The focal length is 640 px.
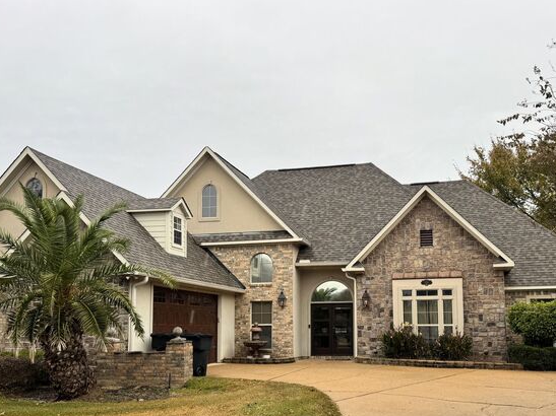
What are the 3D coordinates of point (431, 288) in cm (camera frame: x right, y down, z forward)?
(514, 271, 2145)

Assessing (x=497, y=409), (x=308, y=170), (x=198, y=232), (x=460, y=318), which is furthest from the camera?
(x=308, y=170)

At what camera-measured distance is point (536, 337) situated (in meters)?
19.2

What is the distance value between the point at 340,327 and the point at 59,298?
41.1 feet

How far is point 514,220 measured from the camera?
946 inches

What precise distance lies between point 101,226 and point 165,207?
3422mm

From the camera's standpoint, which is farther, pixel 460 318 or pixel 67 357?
pixel 460 318

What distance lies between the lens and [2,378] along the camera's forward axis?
15113 millimetres

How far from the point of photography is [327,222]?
2589 cm

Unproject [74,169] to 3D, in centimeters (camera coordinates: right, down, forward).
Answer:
(-682, -128, 2174)

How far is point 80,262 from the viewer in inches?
553

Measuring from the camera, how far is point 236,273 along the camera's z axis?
78.2 ft

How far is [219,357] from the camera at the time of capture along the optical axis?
22.3m

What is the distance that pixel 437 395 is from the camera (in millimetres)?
13233

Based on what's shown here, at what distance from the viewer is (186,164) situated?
82.2 feet

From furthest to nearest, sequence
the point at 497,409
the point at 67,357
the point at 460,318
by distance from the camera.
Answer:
the point at 460,318 → the point at 67,357 → the point at 497,409

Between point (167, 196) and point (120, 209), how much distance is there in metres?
9.63

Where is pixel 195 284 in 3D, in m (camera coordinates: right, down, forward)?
(-2.52, 2.35, 19.75)

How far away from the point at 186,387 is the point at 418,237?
10.3m

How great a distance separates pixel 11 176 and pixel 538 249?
17693mm

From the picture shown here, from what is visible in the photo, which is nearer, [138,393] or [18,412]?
[18,412]

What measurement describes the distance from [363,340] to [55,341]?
11.5 meters

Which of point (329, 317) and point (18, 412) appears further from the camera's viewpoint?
point (329, 317)
